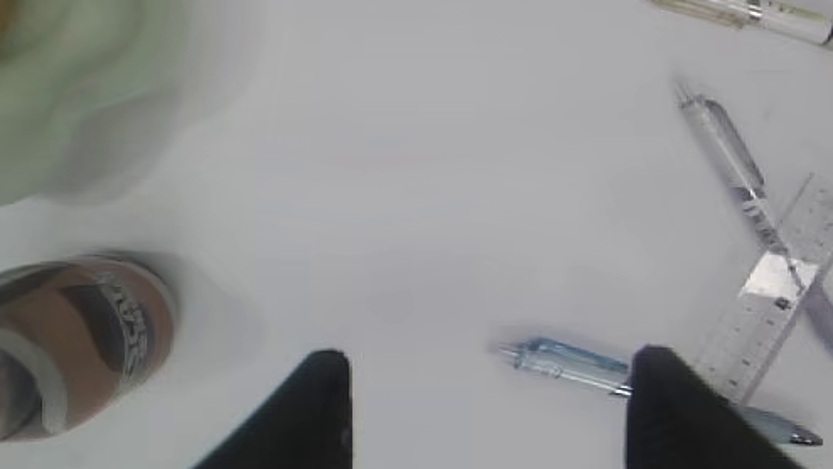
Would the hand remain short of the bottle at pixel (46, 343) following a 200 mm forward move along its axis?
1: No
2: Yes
1
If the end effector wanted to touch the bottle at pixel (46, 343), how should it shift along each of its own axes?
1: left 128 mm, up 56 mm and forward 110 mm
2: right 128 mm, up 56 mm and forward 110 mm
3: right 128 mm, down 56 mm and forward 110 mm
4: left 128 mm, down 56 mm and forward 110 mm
4
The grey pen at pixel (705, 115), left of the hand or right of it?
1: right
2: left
1
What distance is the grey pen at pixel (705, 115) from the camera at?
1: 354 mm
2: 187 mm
1
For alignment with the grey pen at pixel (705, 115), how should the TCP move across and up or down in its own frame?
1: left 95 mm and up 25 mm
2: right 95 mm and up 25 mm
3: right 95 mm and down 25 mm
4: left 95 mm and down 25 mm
3
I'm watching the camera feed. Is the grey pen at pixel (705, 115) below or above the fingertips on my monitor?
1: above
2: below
1
